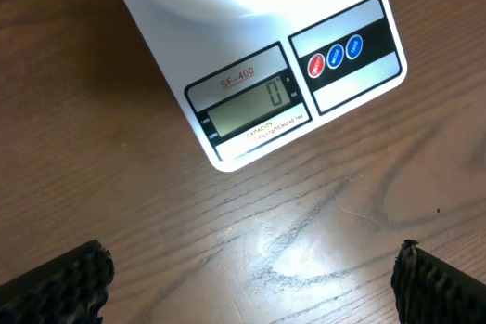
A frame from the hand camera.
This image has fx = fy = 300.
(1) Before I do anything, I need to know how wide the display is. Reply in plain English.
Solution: The real width of the display is roughly 18 millimeters.
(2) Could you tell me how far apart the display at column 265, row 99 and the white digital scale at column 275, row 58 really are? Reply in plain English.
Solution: The real-world distance between the display at column 265, row 99 and the white digital scale at column 275, row 58 is approximately 27 millimeters.
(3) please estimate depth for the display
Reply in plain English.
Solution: The depth of the display is 194 millimeters.
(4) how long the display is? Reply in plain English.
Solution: In the real world, the longest dimension of the display is about 51 millimeters.
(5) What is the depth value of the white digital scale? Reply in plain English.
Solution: The camera is separated from the white digital scale by 189 millimeters.
